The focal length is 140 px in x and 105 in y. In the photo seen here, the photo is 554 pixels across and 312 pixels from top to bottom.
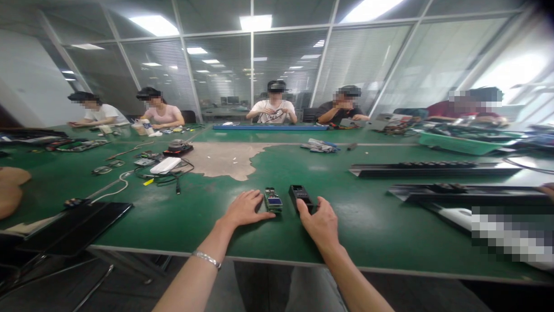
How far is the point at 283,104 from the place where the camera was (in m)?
1.779

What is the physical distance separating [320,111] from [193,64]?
7.386 meters

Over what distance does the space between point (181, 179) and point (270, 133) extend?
1268mm

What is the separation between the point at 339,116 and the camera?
1.957 metres

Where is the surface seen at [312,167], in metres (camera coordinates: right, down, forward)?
(0.164, 0.073, 0.738)

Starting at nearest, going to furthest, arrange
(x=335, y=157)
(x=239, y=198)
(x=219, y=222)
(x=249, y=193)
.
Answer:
1. (x=219, y=222)
2. (x=239, y=198)
3. (x=249, y=193)
4. (x=335, y=157)

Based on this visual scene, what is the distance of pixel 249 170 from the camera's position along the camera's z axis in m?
0.647

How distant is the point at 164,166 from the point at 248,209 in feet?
1.614

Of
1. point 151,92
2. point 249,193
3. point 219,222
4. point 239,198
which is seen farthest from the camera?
point 151,92

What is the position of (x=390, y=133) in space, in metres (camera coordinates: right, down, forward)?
(0.952, -0.256, 1.468)

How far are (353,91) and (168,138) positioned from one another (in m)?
2.165

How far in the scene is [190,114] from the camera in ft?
6.332

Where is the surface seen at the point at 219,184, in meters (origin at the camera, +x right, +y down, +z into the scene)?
(-0.222, 0.146, 0.514)

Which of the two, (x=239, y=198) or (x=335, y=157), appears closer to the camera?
(x=239, y=198)

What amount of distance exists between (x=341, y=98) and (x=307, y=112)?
680 millimetres

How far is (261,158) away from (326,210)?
1.545ft

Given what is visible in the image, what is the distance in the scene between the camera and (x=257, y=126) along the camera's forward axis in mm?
1461

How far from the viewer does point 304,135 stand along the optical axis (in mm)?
1692

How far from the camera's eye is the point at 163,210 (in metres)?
0.366

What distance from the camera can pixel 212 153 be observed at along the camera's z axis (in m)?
0.797

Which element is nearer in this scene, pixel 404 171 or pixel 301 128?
pixel 404 171

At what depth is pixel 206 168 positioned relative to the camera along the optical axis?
62.3 centimetres
